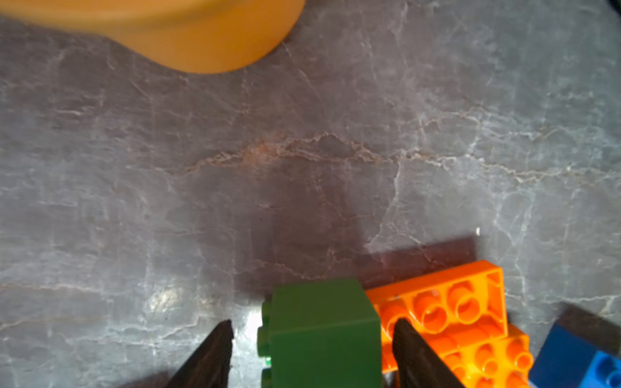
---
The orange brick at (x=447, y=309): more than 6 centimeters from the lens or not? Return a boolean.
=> true
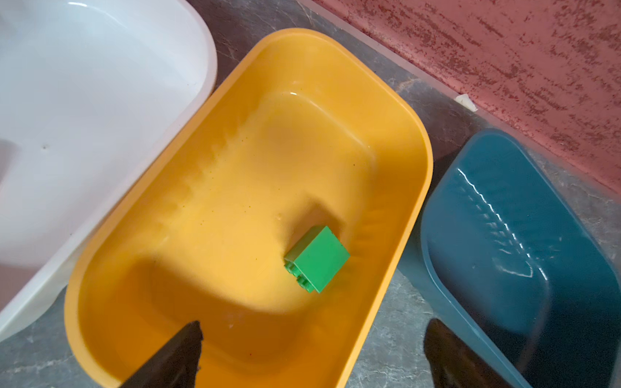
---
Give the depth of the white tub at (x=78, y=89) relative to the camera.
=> 19.0 centimeters
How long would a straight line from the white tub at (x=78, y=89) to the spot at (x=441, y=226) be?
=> 34.9 centimeters
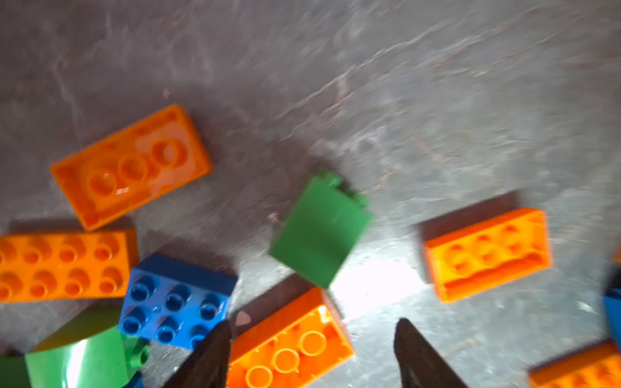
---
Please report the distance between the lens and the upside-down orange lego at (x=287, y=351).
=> 13.7 centimeters
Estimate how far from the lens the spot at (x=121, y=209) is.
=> 11.9 centimeters
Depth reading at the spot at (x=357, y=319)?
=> 15.1 centimeters
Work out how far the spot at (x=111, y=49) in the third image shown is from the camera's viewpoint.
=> 12.1 centimeters
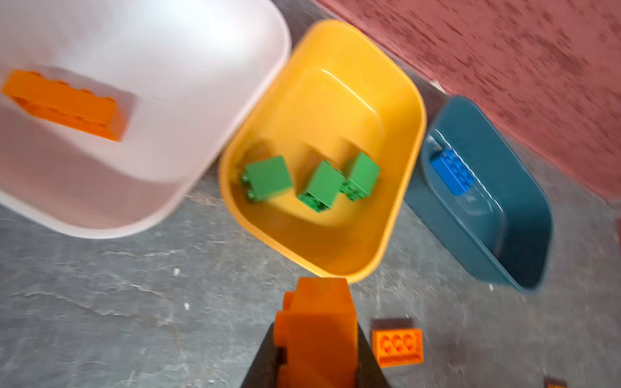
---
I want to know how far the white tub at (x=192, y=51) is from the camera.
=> 26.1 centimeters
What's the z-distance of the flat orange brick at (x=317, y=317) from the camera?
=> 6.7 centimeters
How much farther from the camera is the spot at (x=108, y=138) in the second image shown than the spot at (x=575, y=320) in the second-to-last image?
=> 3.0 centimeters
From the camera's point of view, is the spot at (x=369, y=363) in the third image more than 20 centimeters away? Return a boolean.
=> false
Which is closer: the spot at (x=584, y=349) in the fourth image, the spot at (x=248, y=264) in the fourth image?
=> the spot at (x=248, y=264) in the fourth image
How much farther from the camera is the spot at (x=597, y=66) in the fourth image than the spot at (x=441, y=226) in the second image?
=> 8.5 centimeters
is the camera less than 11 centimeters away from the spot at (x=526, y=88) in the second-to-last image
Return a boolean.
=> false
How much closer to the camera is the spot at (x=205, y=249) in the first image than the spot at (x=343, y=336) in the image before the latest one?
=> 2.2 centimeters
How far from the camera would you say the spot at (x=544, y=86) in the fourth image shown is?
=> 40.3 centimeters
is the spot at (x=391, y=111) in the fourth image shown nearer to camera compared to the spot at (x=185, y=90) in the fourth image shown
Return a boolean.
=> false
